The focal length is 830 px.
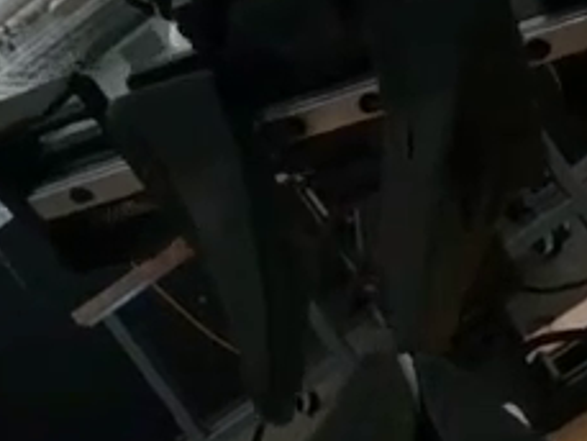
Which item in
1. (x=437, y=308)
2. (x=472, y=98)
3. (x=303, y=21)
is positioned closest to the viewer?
(x=437, y=308)

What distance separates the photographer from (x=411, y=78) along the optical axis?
0.169m

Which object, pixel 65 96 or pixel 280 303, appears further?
pixel 65 96

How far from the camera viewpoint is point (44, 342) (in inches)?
188.41

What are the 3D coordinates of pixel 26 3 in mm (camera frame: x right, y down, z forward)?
(-1459, -1188, 4676)

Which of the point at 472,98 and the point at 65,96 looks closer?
the point at 472,98

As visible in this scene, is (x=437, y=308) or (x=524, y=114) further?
(x=524, y=114)

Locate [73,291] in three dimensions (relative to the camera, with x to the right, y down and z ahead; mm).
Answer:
(-1247, 404, 4785)

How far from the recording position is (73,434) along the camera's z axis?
4.741 metres

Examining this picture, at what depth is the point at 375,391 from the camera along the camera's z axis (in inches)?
3.56

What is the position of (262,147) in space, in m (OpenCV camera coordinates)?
(-0.007, -0.017, 0.197)

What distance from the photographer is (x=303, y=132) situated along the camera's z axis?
0.678 feet

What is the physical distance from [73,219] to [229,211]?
0.254ft

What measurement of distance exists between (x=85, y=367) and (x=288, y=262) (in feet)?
15.689

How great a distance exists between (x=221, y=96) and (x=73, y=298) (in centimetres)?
478.2

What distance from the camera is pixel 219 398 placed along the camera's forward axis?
3746mm

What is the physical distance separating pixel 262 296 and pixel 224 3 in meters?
0.080

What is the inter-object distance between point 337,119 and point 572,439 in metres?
0.353

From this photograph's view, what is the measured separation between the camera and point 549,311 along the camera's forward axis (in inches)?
22.27

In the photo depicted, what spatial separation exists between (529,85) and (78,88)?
0.113 m

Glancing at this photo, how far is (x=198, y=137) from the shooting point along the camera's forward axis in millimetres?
183

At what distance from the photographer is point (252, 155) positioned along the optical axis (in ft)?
0.614

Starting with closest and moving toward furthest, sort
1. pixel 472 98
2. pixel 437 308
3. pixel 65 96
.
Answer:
pixel 437 308
pixel 472 98
pixel 65 96
